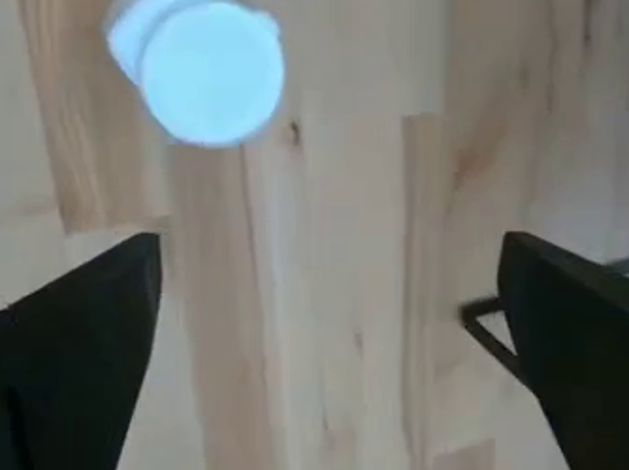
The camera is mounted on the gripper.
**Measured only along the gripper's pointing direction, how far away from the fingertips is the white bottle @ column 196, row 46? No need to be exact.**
6 centimeters along the approach axis.

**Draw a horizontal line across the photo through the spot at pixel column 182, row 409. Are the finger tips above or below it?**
In the photo, the finger tips are above the spot at pixel column 182, row 409.

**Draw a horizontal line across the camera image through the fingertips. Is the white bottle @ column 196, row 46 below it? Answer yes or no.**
No.

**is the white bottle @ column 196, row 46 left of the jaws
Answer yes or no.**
yes

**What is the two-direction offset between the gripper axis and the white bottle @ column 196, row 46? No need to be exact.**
The gripper should go 3 centimeters left and 3 centimeters up.

